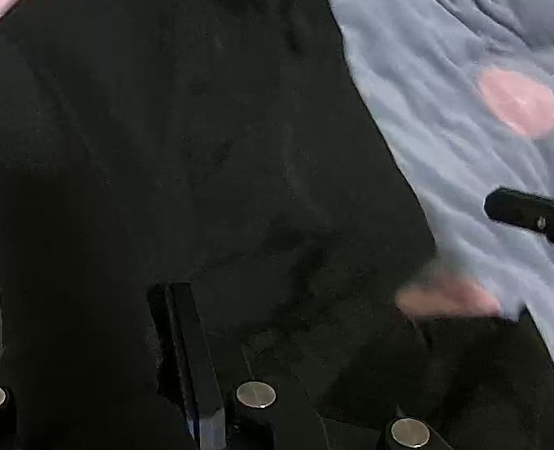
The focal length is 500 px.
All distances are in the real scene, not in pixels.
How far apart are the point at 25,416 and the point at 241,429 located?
0.04 metres

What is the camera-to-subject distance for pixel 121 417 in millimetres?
76

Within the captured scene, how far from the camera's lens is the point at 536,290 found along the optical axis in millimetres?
479

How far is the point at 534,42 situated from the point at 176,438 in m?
0.81

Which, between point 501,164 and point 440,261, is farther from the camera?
point 501,164

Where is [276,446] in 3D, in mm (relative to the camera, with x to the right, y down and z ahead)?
(2, 33, 71)

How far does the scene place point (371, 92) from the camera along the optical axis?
494 mm

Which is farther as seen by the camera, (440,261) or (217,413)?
(440,261)

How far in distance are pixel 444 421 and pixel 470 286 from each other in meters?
0.16

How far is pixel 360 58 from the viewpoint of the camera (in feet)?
1.69

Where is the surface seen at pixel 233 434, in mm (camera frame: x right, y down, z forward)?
(-6, 35, 81)

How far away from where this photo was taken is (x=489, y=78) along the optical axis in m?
0.63

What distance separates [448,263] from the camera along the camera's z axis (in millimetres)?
417

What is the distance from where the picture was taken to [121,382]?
83mm

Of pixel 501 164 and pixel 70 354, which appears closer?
pixel 70 354

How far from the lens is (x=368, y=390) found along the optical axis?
279mm

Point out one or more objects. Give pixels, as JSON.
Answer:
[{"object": "large black garment", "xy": [177, 119]}]

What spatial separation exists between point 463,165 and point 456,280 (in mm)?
154
